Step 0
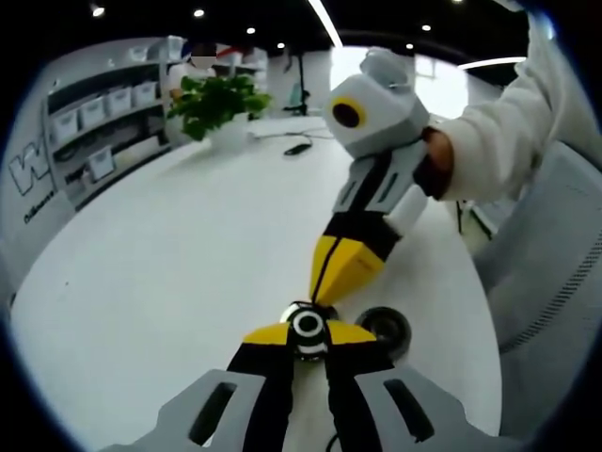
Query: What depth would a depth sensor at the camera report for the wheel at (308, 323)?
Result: ~0.127 m
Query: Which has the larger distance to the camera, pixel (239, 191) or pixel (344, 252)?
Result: Pixel (239, 191)
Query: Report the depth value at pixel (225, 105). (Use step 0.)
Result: ~0.497 m
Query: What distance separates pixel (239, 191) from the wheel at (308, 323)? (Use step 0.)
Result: ~0.276 m
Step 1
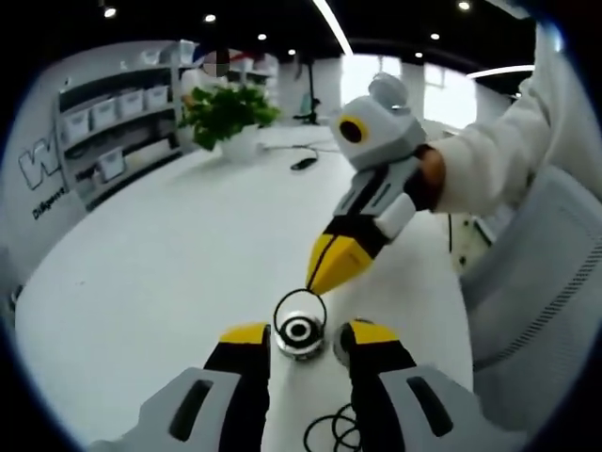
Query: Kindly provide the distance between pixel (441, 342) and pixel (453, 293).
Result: ~0.070 m
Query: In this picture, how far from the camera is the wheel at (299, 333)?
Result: ~0.146 m
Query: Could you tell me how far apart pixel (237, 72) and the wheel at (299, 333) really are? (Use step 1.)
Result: ~3.677 m
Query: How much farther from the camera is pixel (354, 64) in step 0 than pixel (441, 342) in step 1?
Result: 3.363 m
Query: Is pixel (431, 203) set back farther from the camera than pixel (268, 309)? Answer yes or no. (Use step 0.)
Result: Yes
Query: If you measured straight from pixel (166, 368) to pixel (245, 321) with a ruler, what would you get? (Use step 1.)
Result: ~0.101 m
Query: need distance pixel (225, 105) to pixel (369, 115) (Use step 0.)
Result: ~0.568 m
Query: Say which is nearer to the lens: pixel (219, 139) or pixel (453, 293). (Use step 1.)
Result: Pixel (453, 293)
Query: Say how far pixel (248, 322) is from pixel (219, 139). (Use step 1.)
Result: ~0.623 m
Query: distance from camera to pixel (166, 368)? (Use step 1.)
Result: ~0.122 m
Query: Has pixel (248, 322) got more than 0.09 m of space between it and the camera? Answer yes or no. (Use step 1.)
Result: Yes
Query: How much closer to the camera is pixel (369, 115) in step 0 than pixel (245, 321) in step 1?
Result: 0.055 m
